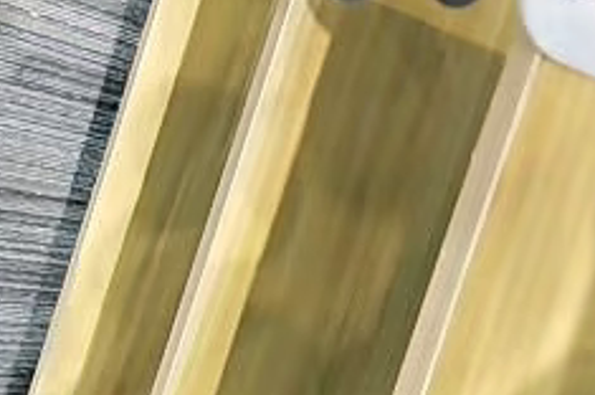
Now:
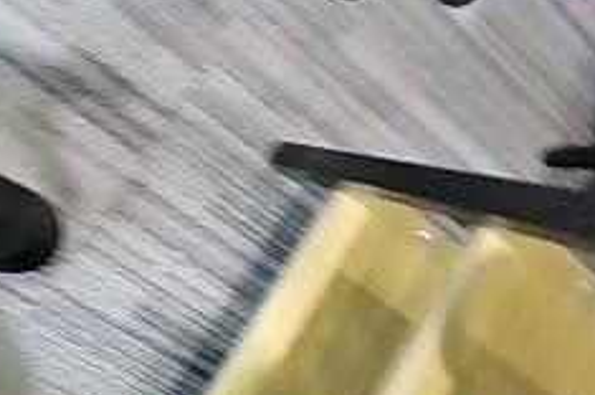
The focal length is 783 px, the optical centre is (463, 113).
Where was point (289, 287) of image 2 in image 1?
out of view
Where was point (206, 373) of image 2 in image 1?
[114, 104]
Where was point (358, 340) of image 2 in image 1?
[252, 26]
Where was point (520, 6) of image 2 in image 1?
out of view
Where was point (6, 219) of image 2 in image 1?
out of view
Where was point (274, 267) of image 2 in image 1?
out of view
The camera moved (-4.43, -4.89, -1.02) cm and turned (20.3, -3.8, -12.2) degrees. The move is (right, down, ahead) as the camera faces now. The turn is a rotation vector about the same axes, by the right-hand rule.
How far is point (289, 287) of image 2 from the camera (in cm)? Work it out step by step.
Same point in image 1: out of view, so can't triangulate
Estimated depth ≈ 59.1 cm
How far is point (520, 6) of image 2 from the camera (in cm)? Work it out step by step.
Same point in image 1: out of view, so can't triangulate
Estimated depth ≈ 80.5 cm
